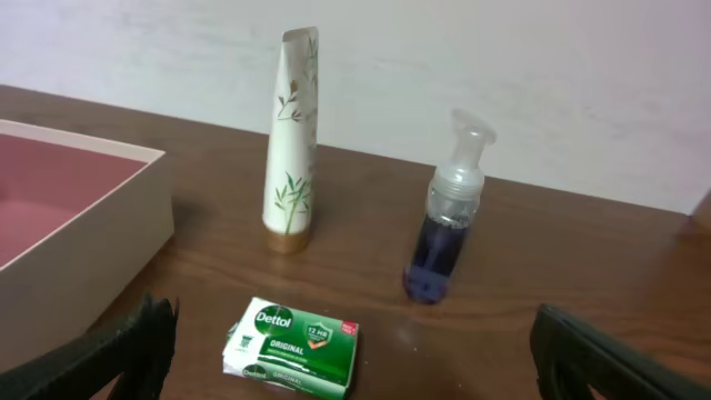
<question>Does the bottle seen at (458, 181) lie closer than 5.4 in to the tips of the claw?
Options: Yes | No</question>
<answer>No</answer>
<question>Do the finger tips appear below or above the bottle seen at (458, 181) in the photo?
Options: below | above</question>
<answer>below</answer>
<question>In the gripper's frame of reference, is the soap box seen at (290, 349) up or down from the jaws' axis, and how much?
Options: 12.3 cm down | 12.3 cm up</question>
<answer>12.3 cm down</answer>
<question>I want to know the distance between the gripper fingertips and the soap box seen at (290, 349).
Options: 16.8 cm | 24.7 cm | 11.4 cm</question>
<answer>16.8 cm</answer>
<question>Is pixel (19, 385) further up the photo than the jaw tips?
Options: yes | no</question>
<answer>no</answer>
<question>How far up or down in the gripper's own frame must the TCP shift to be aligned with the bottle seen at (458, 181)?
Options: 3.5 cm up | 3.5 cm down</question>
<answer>3.5 cm down</answer>
